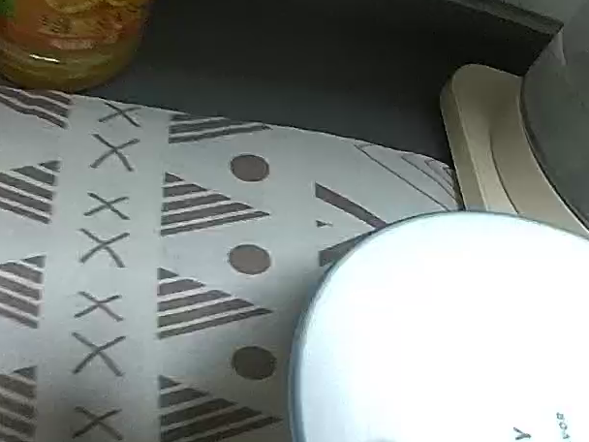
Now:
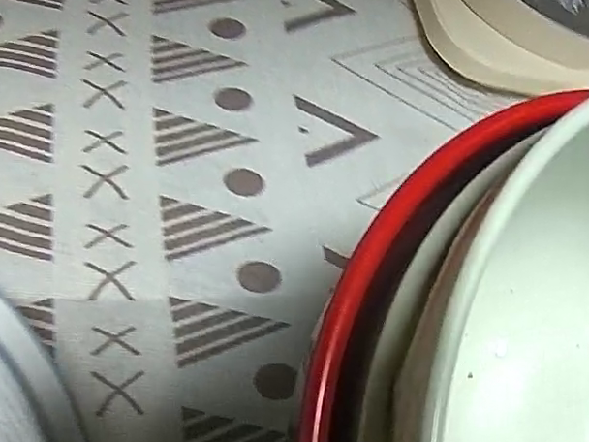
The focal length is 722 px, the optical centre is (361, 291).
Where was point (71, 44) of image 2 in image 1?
[59, 278]
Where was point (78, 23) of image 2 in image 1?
[69, 247]
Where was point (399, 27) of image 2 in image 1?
hidden
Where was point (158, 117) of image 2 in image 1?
[163, 389]
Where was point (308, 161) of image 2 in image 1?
out of view
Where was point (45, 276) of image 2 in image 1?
out of view
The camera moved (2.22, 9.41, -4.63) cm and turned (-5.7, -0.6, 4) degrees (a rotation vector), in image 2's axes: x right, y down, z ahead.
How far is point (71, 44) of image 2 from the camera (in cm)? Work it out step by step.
Match in image 1: (59, 278)
Lens distortion: too large to triangulate
Estimated depth ≈ 30.9 cm
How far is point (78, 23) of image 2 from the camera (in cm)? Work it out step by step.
Match in image 1: (69, 247)
Lens distortion: too large to triangulate
Estimated depth ≈ 31.6 cm
